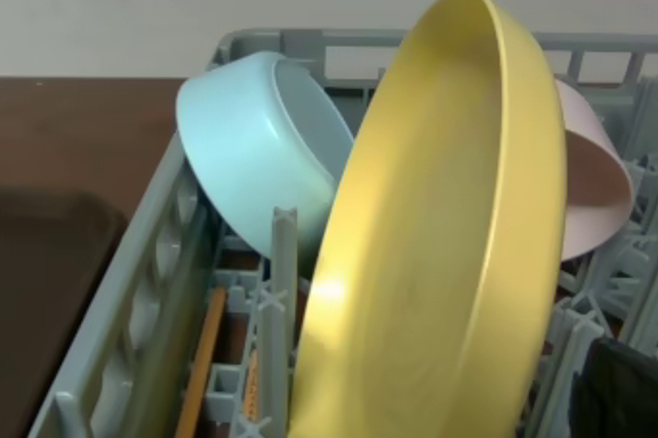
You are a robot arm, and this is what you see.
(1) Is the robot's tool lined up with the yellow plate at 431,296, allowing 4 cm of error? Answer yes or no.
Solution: No
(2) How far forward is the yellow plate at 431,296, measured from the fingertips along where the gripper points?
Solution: About 10.7 cm.
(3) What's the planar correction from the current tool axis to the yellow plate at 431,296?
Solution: Right by 5.9 cm, down by 5.8 cm.
